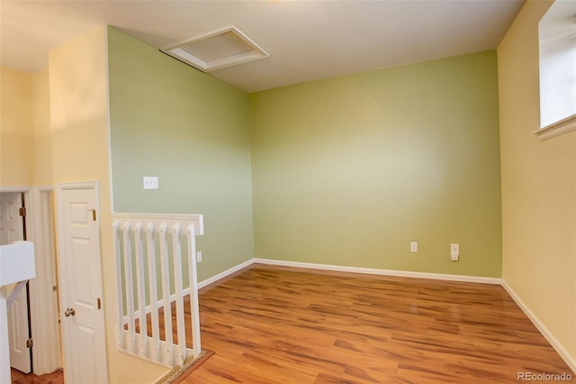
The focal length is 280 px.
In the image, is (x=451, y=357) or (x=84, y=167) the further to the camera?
(x=84, y=167)

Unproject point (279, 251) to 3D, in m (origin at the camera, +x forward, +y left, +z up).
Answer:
(3.89, 0.12, -0.85)

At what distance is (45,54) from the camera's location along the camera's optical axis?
8.54 feet

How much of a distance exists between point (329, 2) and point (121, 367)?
3.26m

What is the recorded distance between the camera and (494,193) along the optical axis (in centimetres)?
283

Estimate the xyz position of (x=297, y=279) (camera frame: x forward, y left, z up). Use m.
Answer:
(3.27, -0.11, -1.04)

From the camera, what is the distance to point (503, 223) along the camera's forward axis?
2770 mm

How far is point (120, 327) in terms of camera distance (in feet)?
7.16

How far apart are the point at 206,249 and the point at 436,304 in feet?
7.94

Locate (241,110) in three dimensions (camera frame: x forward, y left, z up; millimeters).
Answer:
(3883, 654, 1149)

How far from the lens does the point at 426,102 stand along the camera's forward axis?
308 cm

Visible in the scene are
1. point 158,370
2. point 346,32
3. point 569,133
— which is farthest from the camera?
point 346,32

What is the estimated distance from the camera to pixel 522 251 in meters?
2.30

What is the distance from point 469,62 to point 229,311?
3481mm

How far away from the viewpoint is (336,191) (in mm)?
3525

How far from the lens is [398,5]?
2.08m

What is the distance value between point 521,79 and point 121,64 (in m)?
3.30

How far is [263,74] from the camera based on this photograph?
3.34 meters

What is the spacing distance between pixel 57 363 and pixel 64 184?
2.14 metres

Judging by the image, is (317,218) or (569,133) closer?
(569,133)

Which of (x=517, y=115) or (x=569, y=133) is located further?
(x=517, y=115)

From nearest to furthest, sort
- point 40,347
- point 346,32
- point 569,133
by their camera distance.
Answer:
point 569,133 < point 346,32 < point 40,347

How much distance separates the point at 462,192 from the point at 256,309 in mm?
2447
